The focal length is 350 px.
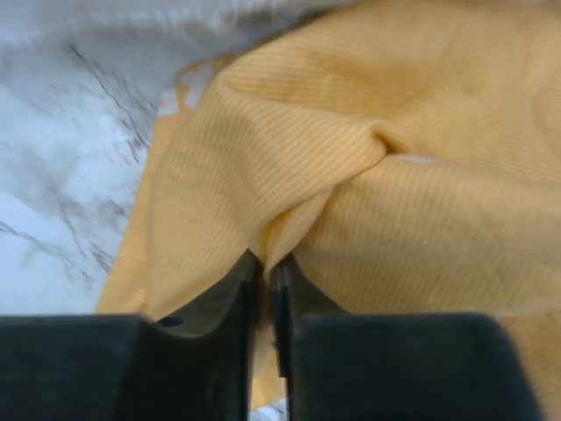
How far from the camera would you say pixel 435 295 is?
0.125 m

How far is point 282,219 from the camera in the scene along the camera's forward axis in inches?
4.74

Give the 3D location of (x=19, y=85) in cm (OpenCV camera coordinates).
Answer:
(-15.9, -7.7, 20.7)

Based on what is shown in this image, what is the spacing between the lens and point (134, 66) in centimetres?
20.4

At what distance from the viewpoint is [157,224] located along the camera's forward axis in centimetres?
15.2

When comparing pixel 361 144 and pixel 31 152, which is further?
pixel 31 152

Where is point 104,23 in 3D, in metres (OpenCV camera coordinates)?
(-0.102, -0.108, 0.196)

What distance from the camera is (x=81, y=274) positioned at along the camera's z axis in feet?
0.770

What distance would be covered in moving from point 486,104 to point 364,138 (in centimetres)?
9.1

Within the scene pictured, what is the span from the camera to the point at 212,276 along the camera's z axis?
141 millimetres

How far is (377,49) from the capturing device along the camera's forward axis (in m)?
0.146

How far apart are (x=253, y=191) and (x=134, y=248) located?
9.5 centimetres

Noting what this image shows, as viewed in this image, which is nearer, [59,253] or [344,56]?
[344,56]

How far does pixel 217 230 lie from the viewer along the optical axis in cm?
14.0

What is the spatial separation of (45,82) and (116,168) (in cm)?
6.4

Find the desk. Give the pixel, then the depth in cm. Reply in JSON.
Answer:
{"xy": [53, 175], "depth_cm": 21.9}

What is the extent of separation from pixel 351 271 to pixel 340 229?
1.8cm
